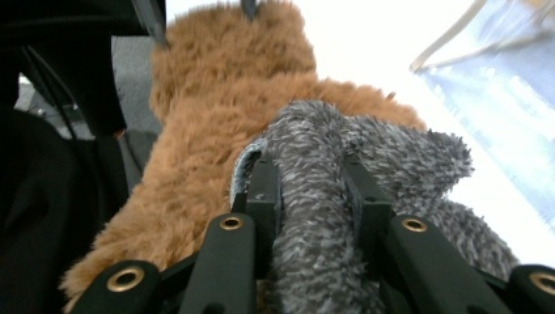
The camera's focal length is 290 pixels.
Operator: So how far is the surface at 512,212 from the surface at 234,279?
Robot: About 26.4 cm, straight-line.
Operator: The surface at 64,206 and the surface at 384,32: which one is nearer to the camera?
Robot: The closer one is the surface at 64,206.
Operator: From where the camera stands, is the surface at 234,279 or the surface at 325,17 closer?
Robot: Going with the surface at 234,279.
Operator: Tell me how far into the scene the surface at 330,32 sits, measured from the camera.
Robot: The surface at 330,32 sits about 38.0 cm away.
